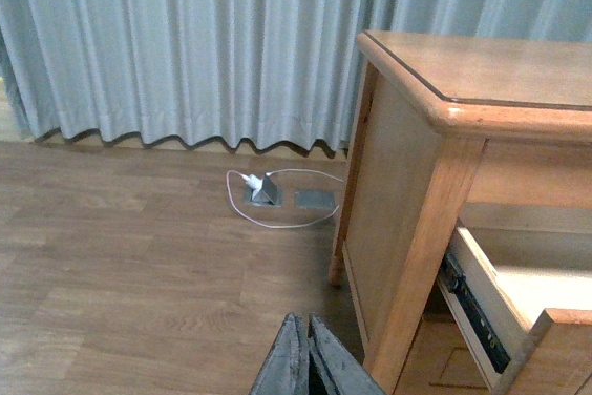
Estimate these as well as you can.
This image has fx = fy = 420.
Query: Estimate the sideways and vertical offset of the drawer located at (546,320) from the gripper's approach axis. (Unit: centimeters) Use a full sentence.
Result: Aligning the claw with the drawer located at (546,320) in the gripper's own frame takes 18.1 cm to the right and 10.6 cm down.
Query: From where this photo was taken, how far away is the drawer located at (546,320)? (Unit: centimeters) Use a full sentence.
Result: The range from the camera to the drawer located at (546,320) is 27.0 cm.
